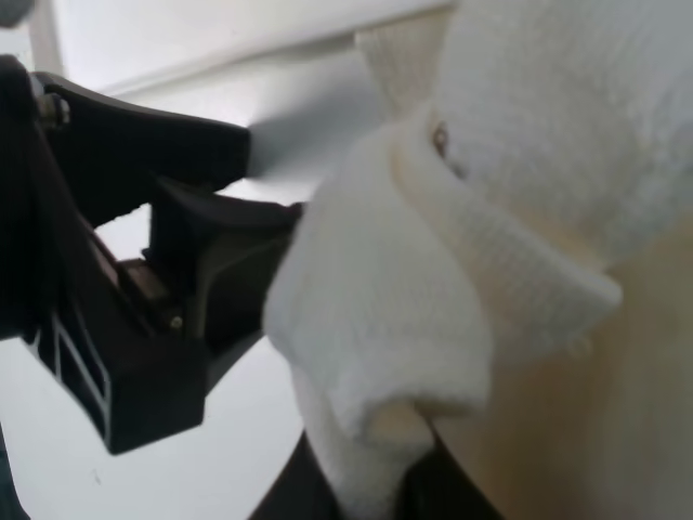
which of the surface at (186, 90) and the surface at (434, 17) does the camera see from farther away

surface at (186, 90)

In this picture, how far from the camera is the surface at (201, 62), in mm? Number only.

271

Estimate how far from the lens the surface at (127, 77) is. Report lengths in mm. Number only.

323

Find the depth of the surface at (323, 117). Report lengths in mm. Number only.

219

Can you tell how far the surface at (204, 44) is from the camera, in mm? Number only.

267

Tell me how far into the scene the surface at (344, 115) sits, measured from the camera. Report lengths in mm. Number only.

210

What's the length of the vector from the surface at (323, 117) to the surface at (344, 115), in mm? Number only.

11

